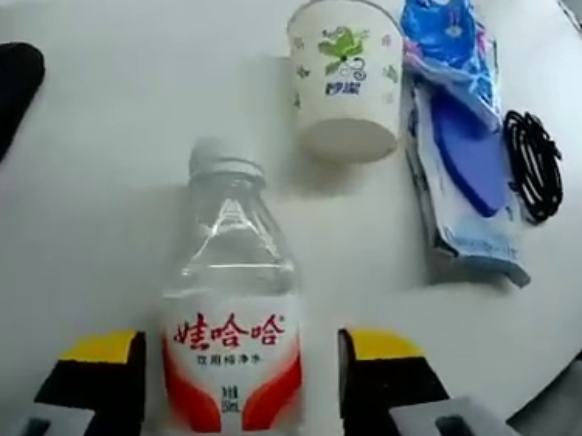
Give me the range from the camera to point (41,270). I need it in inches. 5 inches from the camera.
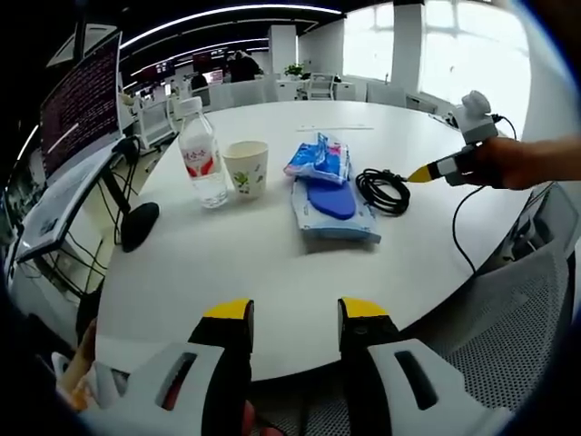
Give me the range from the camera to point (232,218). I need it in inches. 11 inches from the camera.
